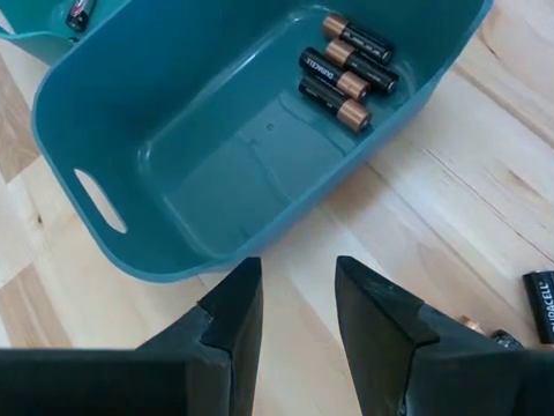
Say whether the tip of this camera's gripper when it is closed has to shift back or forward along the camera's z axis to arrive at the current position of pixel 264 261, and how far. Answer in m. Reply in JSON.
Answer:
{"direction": "forward", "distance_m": 0.113}

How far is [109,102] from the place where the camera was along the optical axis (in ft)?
0.74

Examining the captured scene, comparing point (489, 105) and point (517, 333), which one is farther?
point (489, 105)

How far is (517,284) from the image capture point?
0.622 ft

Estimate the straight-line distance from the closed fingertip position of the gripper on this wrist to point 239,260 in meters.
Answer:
0.07

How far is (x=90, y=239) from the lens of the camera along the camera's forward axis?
25.4cm

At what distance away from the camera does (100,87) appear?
0.711 feet

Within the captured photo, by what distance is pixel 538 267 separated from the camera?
0.19m

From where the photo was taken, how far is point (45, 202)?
0.894 ft

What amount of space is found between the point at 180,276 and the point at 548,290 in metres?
0.17

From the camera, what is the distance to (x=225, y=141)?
24.9 centimetres

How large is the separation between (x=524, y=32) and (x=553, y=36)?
0.01 metres

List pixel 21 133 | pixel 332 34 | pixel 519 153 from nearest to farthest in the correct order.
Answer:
1. pixel 519 153
2. pixel 332 34
3. pixel 21 133

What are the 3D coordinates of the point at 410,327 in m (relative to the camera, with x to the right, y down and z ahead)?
(0.023, 0.021, 0.066)

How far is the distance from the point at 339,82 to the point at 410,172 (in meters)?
0.07

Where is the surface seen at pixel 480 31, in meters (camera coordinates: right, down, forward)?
(0.126, -0.109, 0.236)

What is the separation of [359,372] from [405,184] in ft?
0.50

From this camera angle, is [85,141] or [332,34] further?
[332,34]

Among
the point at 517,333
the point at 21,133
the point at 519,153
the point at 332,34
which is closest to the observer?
the point at 517,333

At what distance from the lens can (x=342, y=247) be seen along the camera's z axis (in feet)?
0.70

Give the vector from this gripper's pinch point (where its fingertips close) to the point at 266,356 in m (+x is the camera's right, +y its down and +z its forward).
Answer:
(-0.012, 0.062, 0.096)

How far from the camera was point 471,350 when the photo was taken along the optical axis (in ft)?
0.19

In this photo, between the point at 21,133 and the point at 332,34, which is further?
the point at 21,133

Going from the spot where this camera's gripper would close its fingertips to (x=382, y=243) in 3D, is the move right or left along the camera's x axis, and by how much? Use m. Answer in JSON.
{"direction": "right", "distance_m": 0.053}

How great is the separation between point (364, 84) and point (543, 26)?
0.366ft

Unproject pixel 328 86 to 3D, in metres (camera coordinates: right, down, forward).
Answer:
(0.031, -0.075, 0.233)

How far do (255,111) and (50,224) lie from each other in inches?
6.71
